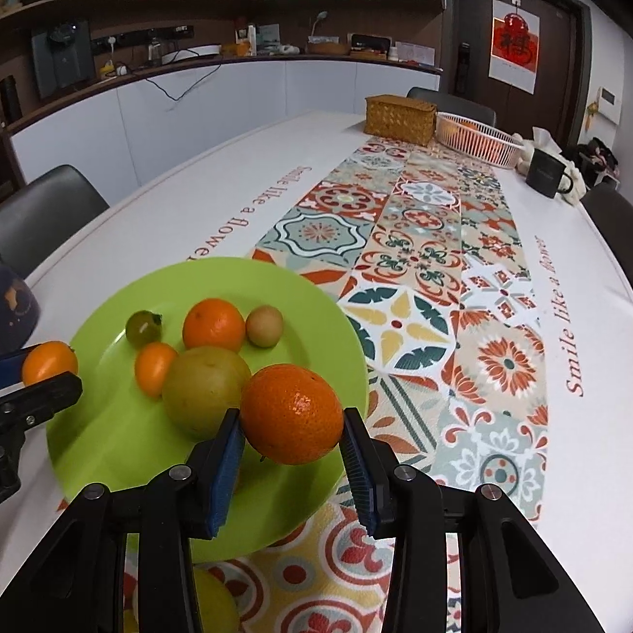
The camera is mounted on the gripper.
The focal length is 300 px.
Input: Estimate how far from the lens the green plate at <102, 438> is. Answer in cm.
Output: ~15.5 cm.
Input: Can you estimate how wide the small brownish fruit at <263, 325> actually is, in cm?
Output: ~2.4 cm.
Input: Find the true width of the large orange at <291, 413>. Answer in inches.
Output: ~1.4 in.
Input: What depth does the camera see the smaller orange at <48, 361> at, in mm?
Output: ~118 mm.
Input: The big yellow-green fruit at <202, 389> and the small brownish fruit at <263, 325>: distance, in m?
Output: ~0.065 m.
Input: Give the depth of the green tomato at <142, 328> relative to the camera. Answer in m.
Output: ~0.187 m.
